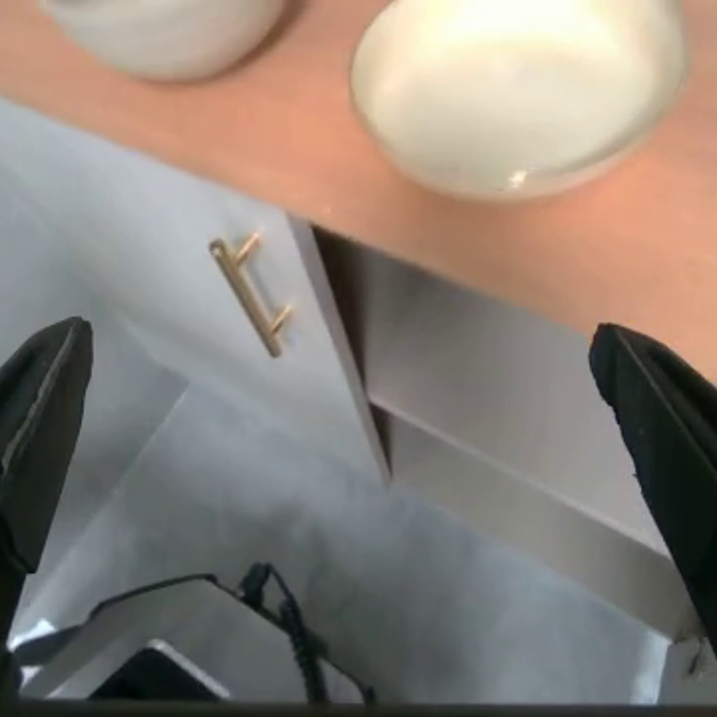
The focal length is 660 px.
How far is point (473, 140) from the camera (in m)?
0.28
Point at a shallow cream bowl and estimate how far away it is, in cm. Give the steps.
Location: (520, 90)
Opposite edges: (353, 101), (670, 101)
Apparent size = 670 - 353 = 317 px
True size ≈ 12.7 cm
Distance from the camera = focal length * true size / apparent size = 660 * 12.7 / 317 = 26.4 cm
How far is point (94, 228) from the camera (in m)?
0.59
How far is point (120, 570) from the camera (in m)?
1.04
